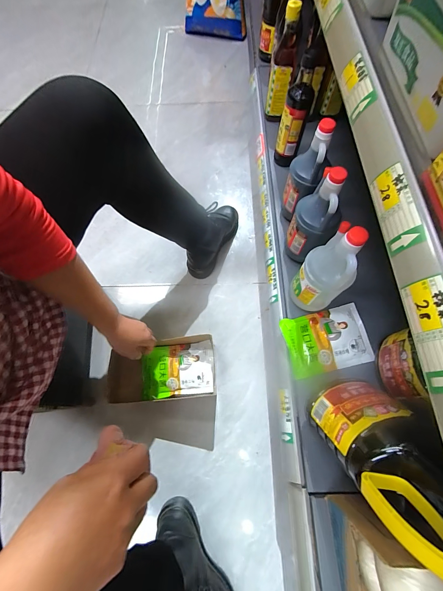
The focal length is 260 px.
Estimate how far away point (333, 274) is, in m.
0.429
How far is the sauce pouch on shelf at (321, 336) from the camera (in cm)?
52.8
